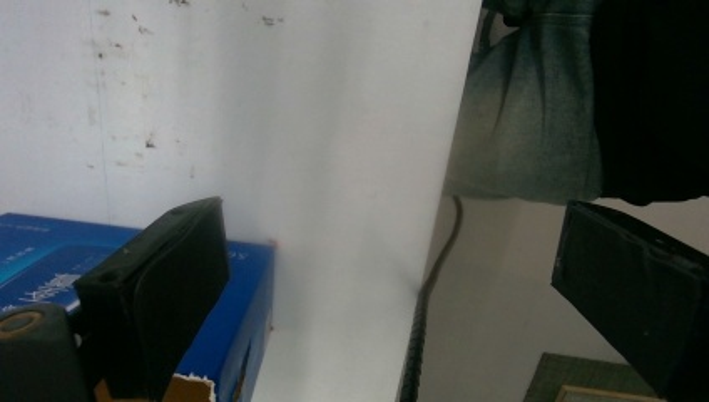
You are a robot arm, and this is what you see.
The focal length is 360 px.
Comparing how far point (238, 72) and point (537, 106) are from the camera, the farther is point (537, 106).
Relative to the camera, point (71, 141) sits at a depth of 30.9cm.
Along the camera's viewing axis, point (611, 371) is 119.4cm out.
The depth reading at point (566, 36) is 38.5cm.
